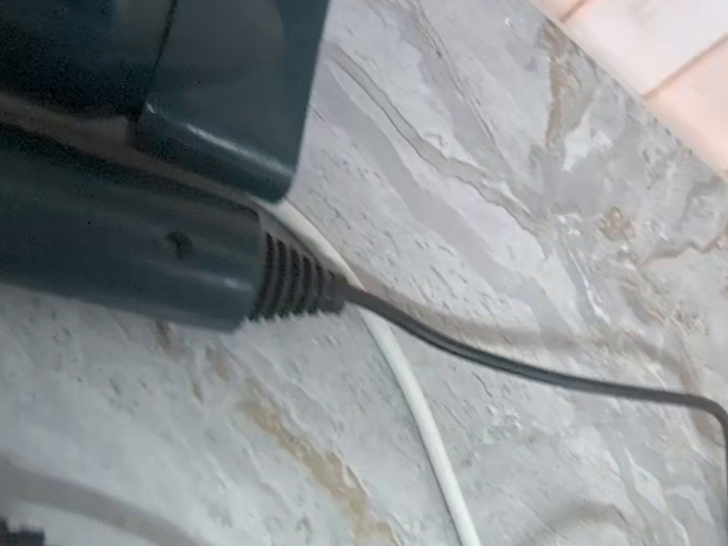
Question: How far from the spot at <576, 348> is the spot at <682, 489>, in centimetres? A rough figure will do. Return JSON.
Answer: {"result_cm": 8}

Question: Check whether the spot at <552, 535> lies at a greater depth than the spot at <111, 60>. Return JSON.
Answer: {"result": true}

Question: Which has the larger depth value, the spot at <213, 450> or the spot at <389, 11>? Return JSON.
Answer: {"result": "spot at <389, 11>"}

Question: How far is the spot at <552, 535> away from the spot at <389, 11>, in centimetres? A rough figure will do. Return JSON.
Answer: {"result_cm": 19}

